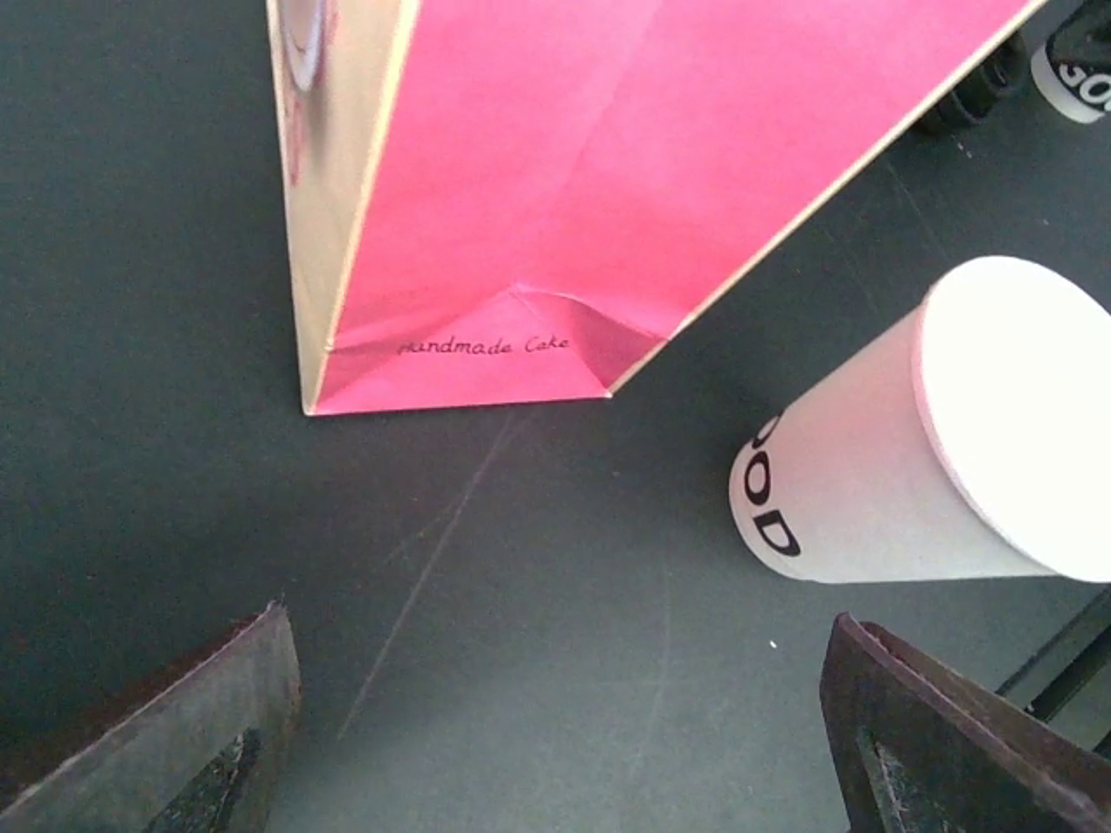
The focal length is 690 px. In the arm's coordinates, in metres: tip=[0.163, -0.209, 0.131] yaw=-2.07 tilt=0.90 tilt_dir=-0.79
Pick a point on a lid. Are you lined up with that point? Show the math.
Lid: at (1012, 347)
Going straight down, the gripper lands at: (420, 681)
Error right in the picture ≈ 0.127 m
Error up in the picture ≈ 0.079 m
Picture right, in the arm's axes = (cos(yaw), sin(yaw)) = (cos(-2.07), sin(-2.07)) = (-0.479, -0.878)
Picture up, in the arm's axes = (-sin(yaw), cos(yaw)) = (0.878, -0.479)
Move = error right × picture right + error up × picture up = 0.127 × (-0.479, -0.878) + 0.079 × (0.878, -0.479) = (0.009, -0.149) m
Target = tip + move = (0.163, -0.209) + (0.009, -0.149) = (0.172, -0.358) m
Length of the move = √(0.009² + (-0.149)²) = 0.149 m
Lined up (within 0.02 m)? 0.149 ≥ 0.02, so no
